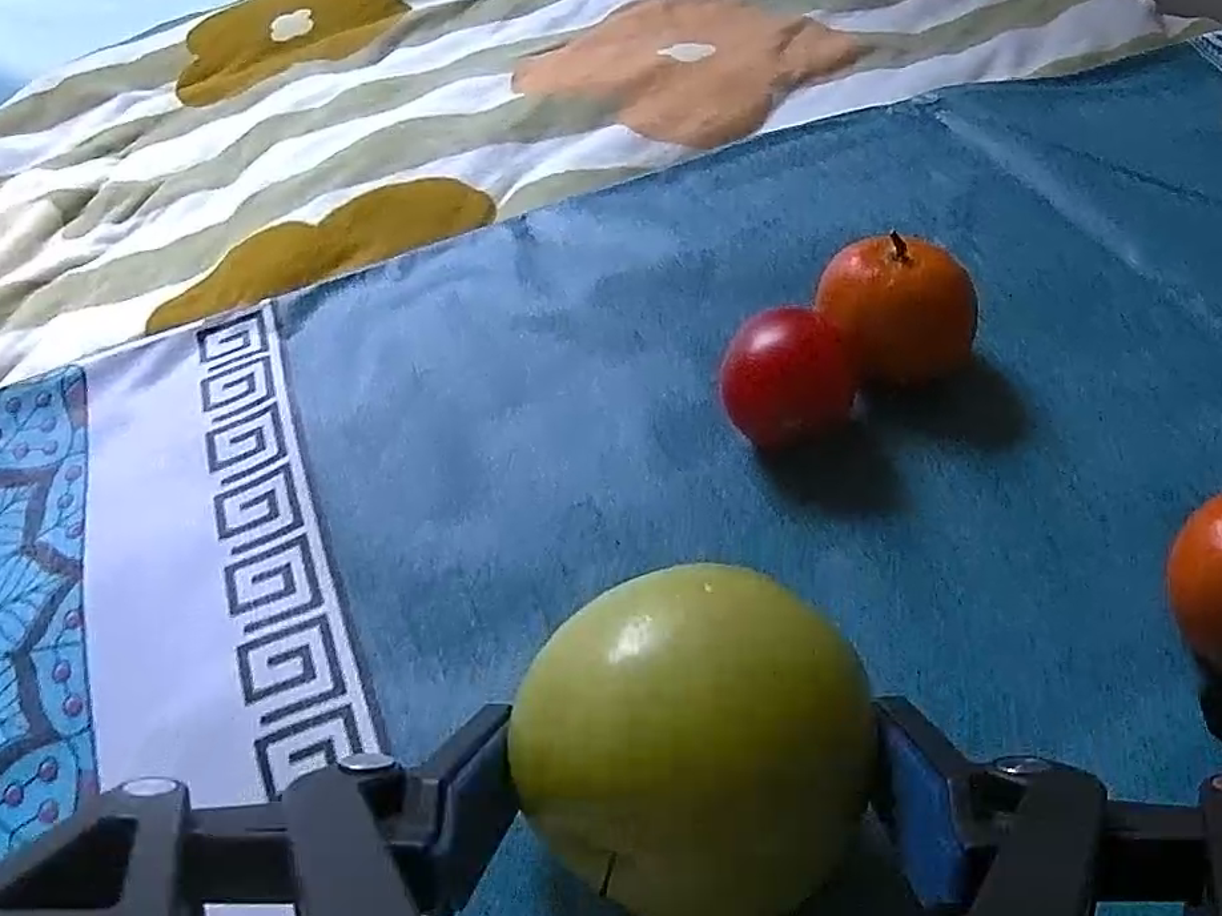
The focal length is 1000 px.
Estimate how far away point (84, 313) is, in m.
0.64
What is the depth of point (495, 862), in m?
0.17
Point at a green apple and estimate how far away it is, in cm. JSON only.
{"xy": [691, 746], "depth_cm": 12.1}
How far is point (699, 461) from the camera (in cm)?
22.6
